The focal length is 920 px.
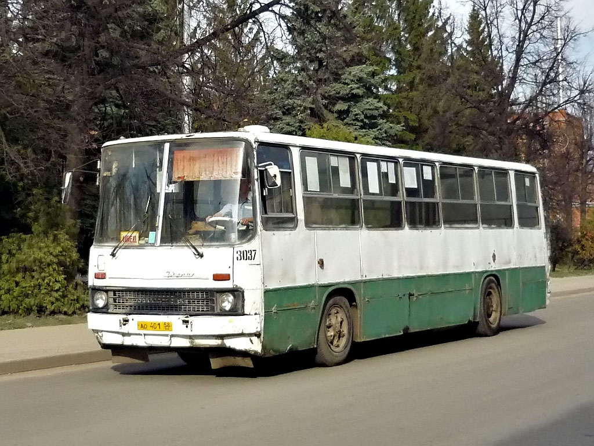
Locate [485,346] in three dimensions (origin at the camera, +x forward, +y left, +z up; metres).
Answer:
(14.49, -2.95, -1.93)

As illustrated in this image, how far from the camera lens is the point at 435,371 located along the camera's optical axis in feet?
38.1

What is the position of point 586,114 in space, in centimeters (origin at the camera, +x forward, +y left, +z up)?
(4341, -1360, 508)

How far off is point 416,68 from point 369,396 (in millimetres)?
40188

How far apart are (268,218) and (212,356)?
1.72 meters

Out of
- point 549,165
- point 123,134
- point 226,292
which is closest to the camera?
point 226,292

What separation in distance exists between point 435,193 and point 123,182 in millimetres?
5320

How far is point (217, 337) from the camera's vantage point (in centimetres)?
1023

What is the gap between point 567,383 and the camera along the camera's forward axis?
10531 mm

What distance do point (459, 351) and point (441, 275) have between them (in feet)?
3.90

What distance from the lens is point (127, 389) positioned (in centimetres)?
1044

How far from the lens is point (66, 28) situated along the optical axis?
17672 mm

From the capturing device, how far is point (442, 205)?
47.5 ft

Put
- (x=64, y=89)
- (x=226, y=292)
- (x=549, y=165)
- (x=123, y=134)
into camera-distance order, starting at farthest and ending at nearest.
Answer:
(x=549, y=165)
(x=123, y=134)
(x=64, y=89)
(x=226, y=292)

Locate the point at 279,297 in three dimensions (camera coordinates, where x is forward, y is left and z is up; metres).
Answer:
(10.69, 0.20, -0.85)

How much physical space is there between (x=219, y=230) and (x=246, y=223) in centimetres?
32

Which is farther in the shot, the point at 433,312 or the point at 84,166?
the point at 84,166

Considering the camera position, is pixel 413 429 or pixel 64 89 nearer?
pixel 413 429

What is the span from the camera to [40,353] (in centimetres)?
1291

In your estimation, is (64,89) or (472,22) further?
(472,22)

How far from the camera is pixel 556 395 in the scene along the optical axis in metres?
9.79

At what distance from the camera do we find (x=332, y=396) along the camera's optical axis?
9609 mm

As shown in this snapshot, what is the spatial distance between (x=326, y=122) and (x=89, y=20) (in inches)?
579
